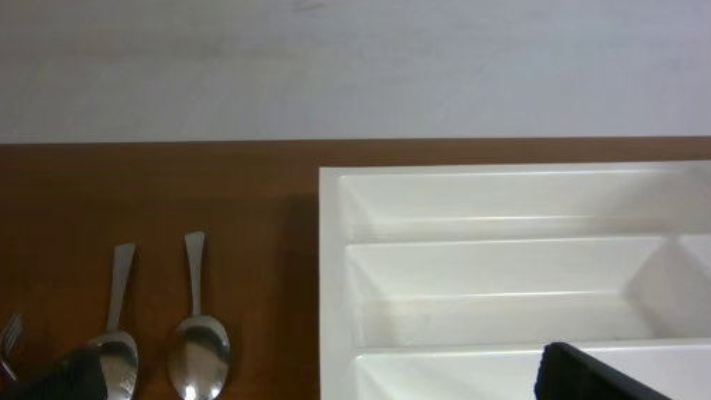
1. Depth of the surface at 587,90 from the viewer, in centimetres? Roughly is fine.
61
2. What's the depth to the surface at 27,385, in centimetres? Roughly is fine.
7
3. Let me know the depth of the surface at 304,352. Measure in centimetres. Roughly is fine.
31
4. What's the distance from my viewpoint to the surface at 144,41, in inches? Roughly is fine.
22
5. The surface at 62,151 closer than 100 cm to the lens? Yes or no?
Yes.
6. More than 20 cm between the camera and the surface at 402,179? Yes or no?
Yes.
